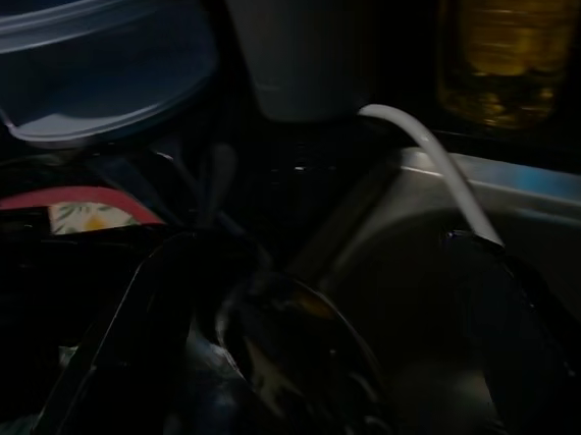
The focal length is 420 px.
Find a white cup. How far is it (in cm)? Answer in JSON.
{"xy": [300, 32], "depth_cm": 30.4}
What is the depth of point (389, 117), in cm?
32.0
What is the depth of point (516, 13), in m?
0.269
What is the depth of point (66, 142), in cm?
39.6
